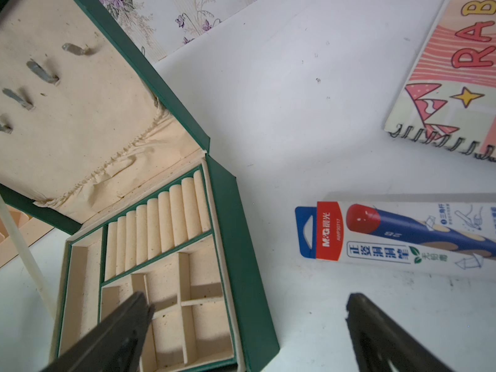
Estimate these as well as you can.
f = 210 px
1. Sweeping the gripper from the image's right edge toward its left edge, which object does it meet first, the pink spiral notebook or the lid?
The pink spiral notebook.
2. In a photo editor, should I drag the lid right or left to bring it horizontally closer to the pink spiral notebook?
Right.
